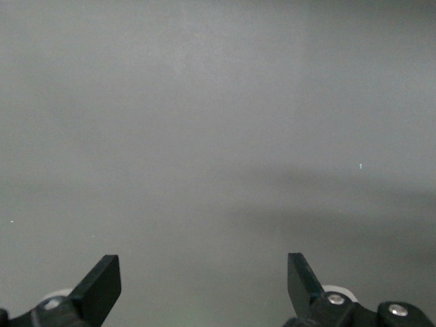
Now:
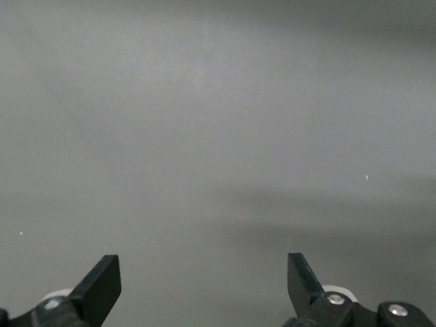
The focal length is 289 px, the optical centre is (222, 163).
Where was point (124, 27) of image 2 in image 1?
[99, 9]
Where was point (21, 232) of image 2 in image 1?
[11, 222]
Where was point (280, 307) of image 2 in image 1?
[269, 298]
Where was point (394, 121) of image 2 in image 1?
[391, 104]
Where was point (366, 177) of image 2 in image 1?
[360, 165]
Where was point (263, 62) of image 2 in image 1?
[246, 41]
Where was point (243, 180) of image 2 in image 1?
[228, 169]
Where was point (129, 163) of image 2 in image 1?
[111, 152]
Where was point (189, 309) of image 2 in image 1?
[178, 298]
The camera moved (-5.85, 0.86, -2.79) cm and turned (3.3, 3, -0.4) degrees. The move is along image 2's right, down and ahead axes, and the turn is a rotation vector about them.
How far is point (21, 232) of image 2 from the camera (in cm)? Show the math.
Match in image 1: (11, 222)
Lens distortion: small
With the camera's turn undone = (11, 222) rotated by (-3.3, -3, 0.4) degrees = (-17, 241)
Shift in x = -17 - 21 = -38 px
Pixels from centre = -17 - 222 = -239 px
Depth = (focal length * move right - pixels from centre * move ahead) / shift = (289 * (-5.85) - (-239) * (-2.79)) / (-38) = (-1690.65 - 666.81) / (-38) = -2357.46 / (-38) = 62.0 cm
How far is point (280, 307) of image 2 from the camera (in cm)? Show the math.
Match in image 1: (269, 298)
Lens distortion: small
With the camera's turn undone = (269, 298) rotated by (-3.3, -3, 0.4) degrees = (254, 318)
Shift in x = 254 - 280 = -26 px
Pixels from centre = 254 - 222 = 32 px
Depth = (focal length * move right - pixels from centre * move ahead) / shift = (289 * (-5.85) - 32 * (-2.79)) / (-26) = (-1690.65 - (-89.28)) / (-26) = -1601.37 / (-26) = 61.6 cm
